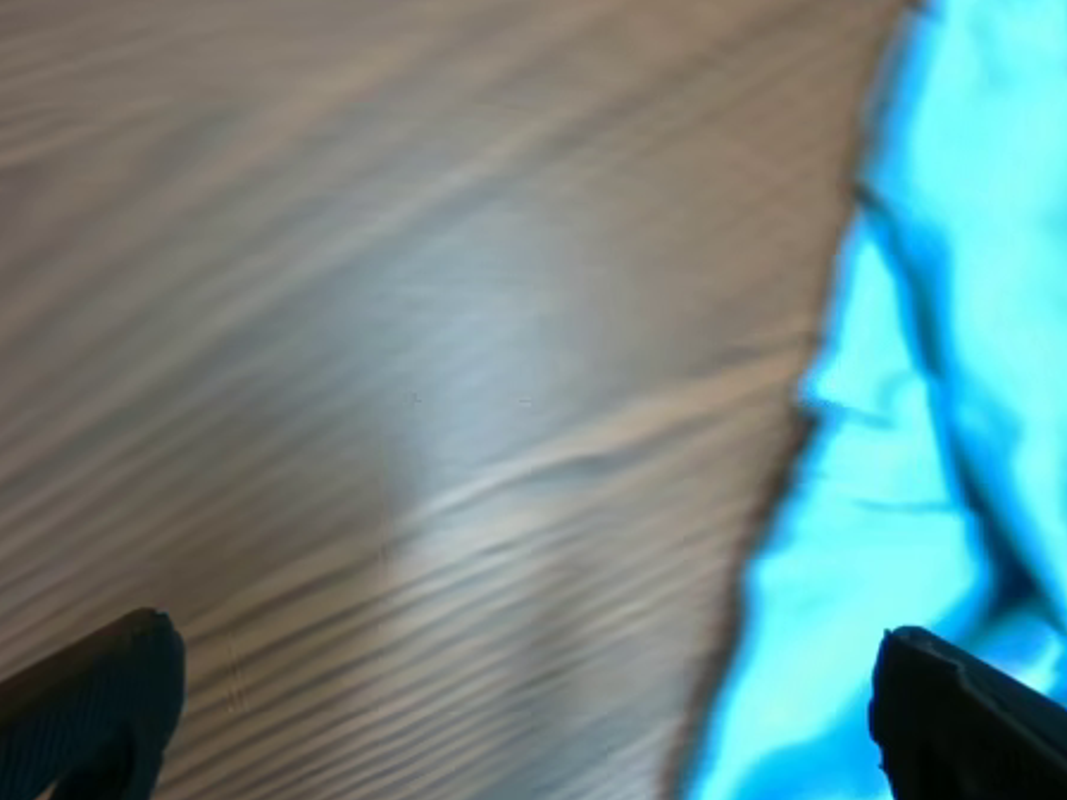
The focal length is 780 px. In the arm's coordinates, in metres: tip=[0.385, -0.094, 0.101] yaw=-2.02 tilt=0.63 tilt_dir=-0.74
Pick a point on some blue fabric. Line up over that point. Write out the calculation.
Blue fabric: pixel (1037, 508)
Going straight down, the gripper lands at: (442, 570)
Gap right in the image: about 0.178 m
Gap up in the image: about 0.016 m
Image right, in the arm's axes = (cos(yaw), sin(yaw)) = (cos(-2.02), sin(-2.02)) = (-0.434, -0.901)
Image up, in the arm's axes = (-sin(yaw), cos(yaw)) = (0.901, -0.434)
Move = gap right * image right + gap up * image up = 0.178 * (-0.434, -0.901) + 0.016 * (0.901, -0.434) = (-0.063, -0.167) m
Target = tip + move = (0.385, -0.094) + (-0.063, -0.167) = (0.322, -0.261) m
Length of the move = sqrt((-0.063)^2 + (-0.167)^2) = 0.178 m
Lined up before moving (within 0.02 m)? 0.178 >= 0.02, so no
